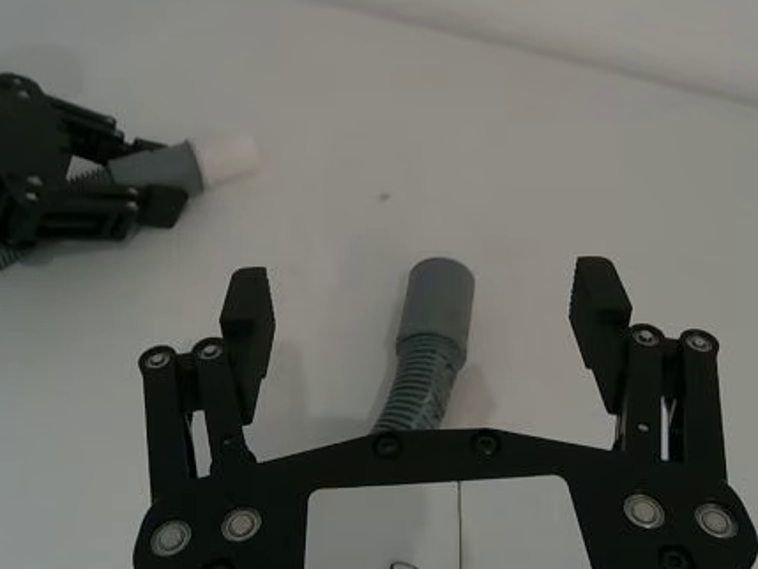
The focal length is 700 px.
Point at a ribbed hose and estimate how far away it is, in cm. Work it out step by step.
Position in the image: (432, 347)
Endpoints: (396, 341), (465, 357)
Span in the image = sqrt((465 - 396)^2 + (357 - 341)^2) = 71 px
Real span ≈ 2.5 cm
Depth = focal length * real span / span in the image = 700 * 2.5 / 71 = 24.6 cm
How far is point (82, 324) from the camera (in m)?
0.279
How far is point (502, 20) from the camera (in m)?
0.415
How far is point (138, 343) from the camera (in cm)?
27.4
